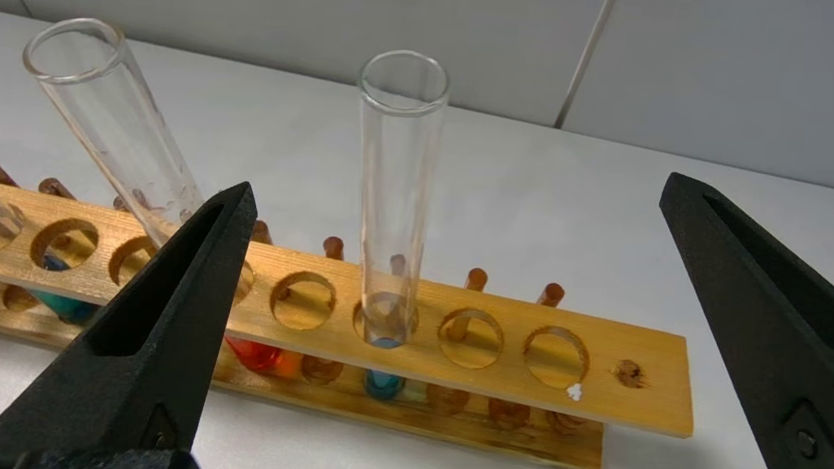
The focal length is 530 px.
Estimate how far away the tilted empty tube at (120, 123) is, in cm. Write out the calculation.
Real size ≈ 1.7 cm
Endpoints: (85, 149), (153, 100)
Size in the image = sqrt((153 - 85)^2 + (149 - 100)^2) = 84 px
Distance = focal length * real size / size in the image = 530 * 1.7 / 84 = 10.7 cm
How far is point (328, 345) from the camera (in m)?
0.177
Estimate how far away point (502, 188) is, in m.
0.331
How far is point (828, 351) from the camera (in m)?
0.075
